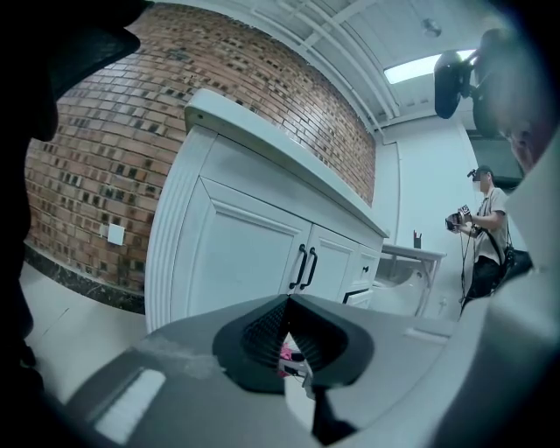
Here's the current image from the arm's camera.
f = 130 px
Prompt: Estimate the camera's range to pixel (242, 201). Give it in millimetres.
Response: 251 mm

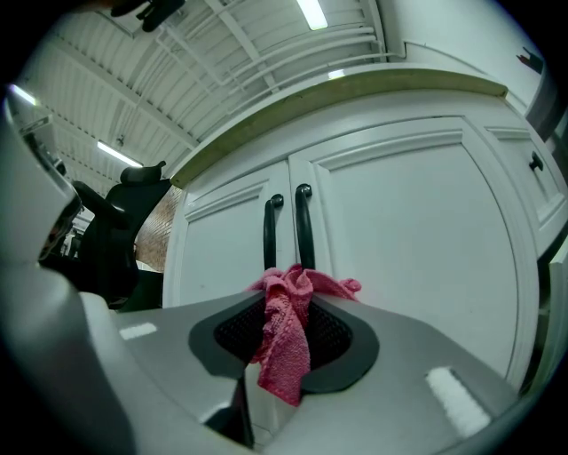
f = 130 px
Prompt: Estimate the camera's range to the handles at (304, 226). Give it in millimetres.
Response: 109 mm

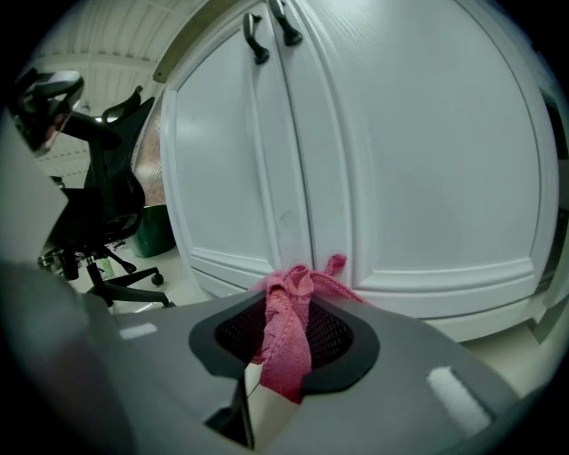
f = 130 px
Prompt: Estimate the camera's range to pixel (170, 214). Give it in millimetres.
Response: 257 mm

